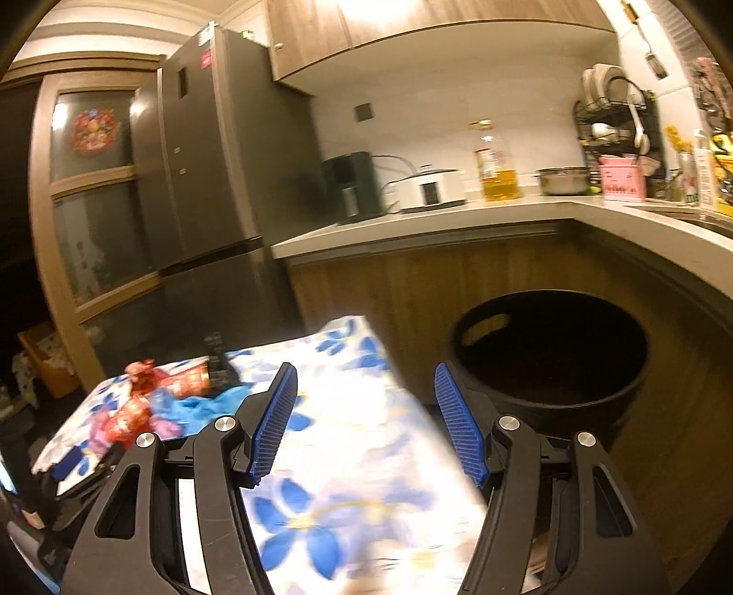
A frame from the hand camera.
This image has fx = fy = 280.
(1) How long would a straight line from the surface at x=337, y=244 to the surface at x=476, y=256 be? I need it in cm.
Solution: 42.6 cm
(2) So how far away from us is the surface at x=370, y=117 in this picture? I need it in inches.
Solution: 46.9 in
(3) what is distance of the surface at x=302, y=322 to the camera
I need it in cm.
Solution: 107.5 cm
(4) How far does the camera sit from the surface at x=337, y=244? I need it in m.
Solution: 0.882 m
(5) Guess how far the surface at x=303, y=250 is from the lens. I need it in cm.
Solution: 93.0 cm
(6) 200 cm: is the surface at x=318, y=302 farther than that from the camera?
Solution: no
